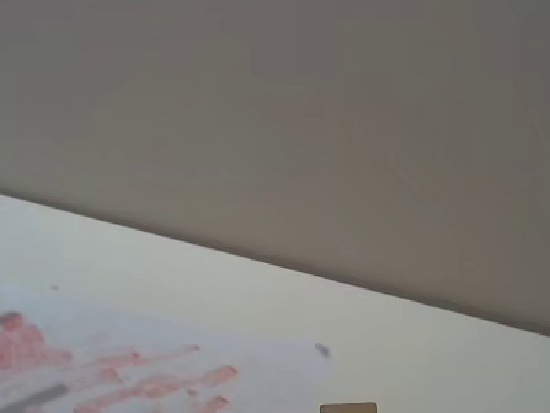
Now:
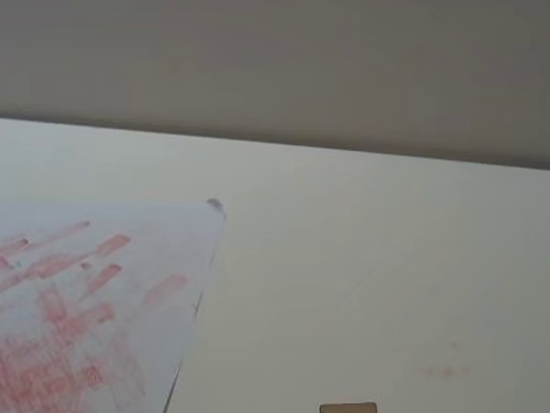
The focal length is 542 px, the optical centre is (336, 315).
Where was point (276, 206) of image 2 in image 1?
[383, 362]
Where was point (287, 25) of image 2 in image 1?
[422, 199]
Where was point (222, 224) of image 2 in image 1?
[330, 372]
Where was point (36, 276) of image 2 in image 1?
[143, 395]
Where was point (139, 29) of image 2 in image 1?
[280, 176]
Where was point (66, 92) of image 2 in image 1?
[191, 213]
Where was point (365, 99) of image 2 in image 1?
[480, 273]
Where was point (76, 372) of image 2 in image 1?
out of view
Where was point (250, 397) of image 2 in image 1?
out of view
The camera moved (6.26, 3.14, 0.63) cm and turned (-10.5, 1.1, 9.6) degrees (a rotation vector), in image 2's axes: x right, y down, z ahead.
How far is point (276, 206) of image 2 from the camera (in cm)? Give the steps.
Same point in image 1: (383, 362)
Lens distortion: small
Without the rotation = (383, 362) rotated by (10.5, -1.1, -9.6) degrees = (371, 255)
Disparity in x = 371 - 276 = 95 px
Pixels from centre = 371 - 336 = 35 px
Depth = (focal length × move right - pixels from centre × move ahead) / disparity = (542 × 6.26 - 35 × 0.63) / 95 = (3392.92 - 22.05) / 95 = 3370.87 / 95 = 35.5 cm
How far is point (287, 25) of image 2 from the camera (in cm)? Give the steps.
Same point in image 1: (422, 199)
Lens distortion: small
Without the rotation = (422, 199) rotated by (10.5, -1.1, -9.6) degrees = (386, 78)
Disparity in x = 386 - 287 = 99 px
Pixels from centre = 386 - 336 = 50 px
Depth = (focal length × move right - pixels from centre × move ahead) / disparity = (542 × 6.26 - 50 × 0.63) / 99 = (3392.92 - 31.5) / 99 = 3361.42 / 99 = 34.0 cm
